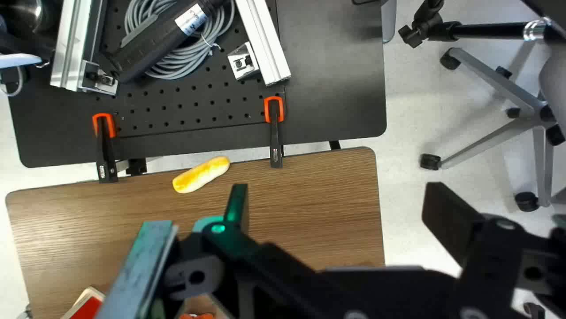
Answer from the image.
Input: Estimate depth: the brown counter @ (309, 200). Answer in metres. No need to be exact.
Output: About 0.54 m from the camera.
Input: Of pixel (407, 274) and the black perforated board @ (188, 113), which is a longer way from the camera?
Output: My answer is the black perforated board @ (188, 113).
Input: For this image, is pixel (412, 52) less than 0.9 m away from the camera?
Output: No.
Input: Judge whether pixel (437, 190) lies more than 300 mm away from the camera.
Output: No.
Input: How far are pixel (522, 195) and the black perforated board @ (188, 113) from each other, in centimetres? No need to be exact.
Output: ~124 cm
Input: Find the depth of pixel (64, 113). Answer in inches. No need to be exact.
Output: Depth: 21 in.
